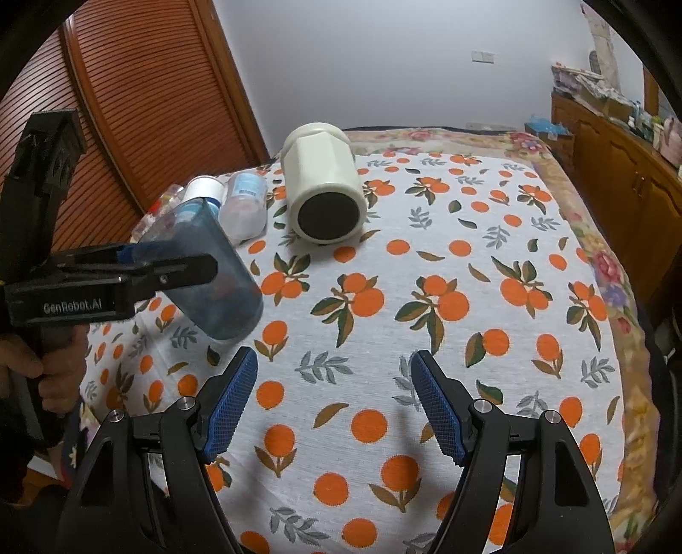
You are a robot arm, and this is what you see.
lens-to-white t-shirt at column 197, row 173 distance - White t-shirt not found.
